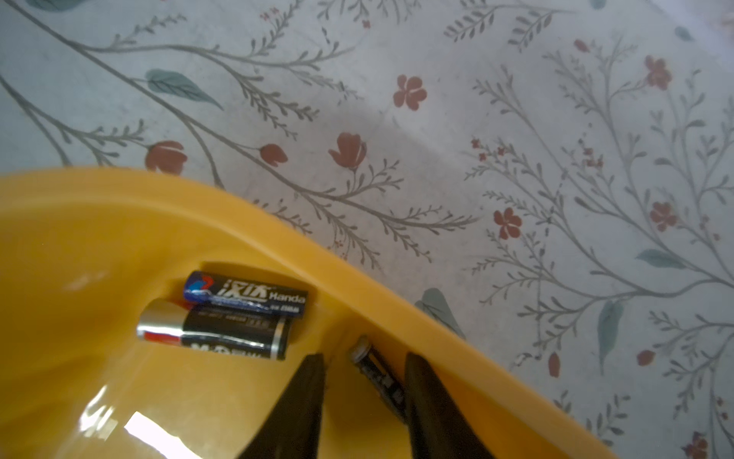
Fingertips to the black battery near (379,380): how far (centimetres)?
0.9 cm
